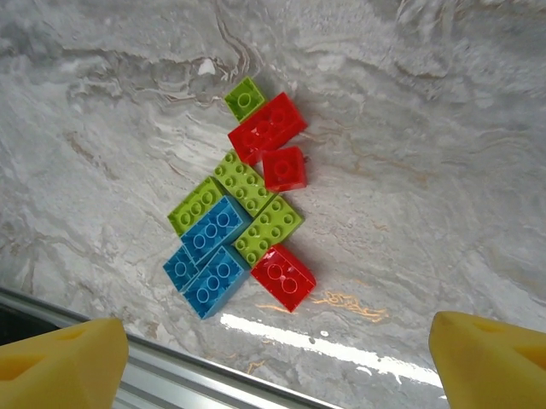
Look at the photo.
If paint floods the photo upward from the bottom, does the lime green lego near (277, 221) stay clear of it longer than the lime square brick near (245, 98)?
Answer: no
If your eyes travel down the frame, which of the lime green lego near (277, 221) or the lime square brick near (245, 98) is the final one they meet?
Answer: the lime green lego
